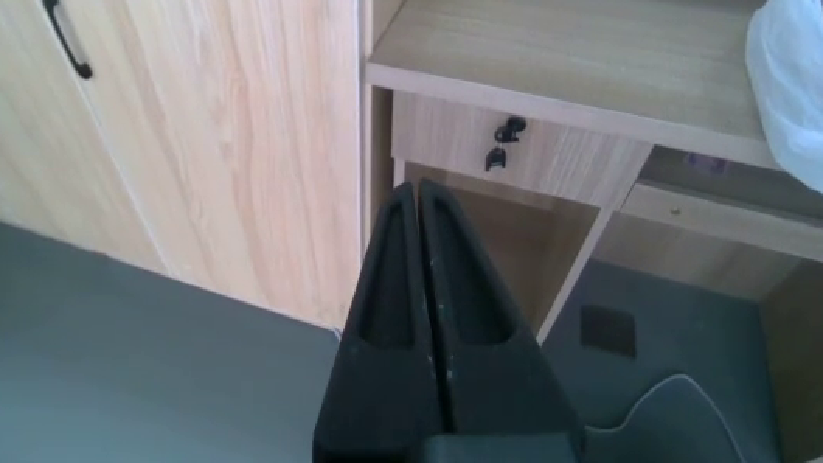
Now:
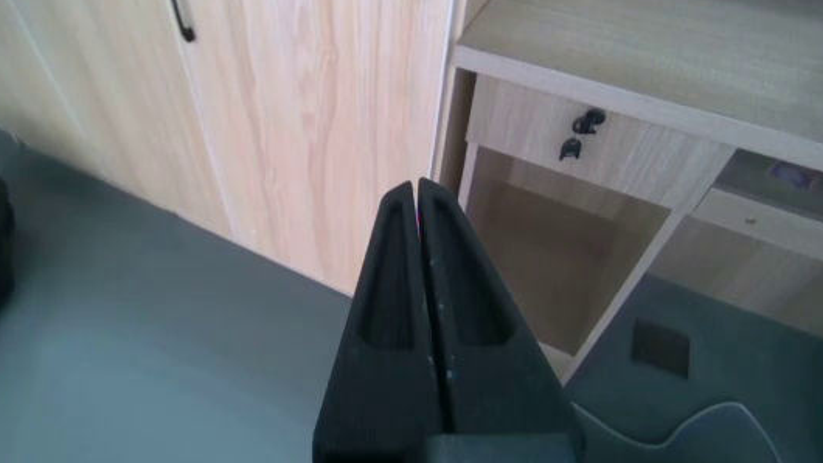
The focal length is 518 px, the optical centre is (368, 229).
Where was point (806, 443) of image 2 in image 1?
[747, 405]
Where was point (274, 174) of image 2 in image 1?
[200, 207]
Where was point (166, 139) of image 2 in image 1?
[80, 180]
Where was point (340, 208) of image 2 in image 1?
[275, 235]
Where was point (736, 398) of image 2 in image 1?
[682, 370]
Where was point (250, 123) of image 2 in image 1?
[167, 157]
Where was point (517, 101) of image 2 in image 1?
[437, 115]
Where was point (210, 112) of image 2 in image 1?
[122, 149]
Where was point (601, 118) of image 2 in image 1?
[522, 126]
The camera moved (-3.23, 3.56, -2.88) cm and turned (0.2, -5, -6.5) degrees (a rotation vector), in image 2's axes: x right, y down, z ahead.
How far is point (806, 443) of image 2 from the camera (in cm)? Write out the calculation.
Same point in image 1: (747, 405)
Lens distortion: too large to triangulate
Depth ≈ 98.5 cm
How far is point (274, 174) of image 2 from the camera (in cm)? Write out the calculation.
Same point in image 1: (200, 207)
Lens distortion: small
With the camera's turn undone = (200, 207) rotated by (-0.2, 5, 6.5) degrees = (252, 193)
Parallax in x = 252 − 274 = -22 px
Pixels from centre = 252 − 368 = -116 px
Depth = (focal length × move right − pixels from centre × move ahead) / parallax = (518 × (-3.23) − (-116) × (-2.88)) / (-22) = (-1673.14 − 334.08) / (-22) = -2007.22 / (-22) = 91.2 cm
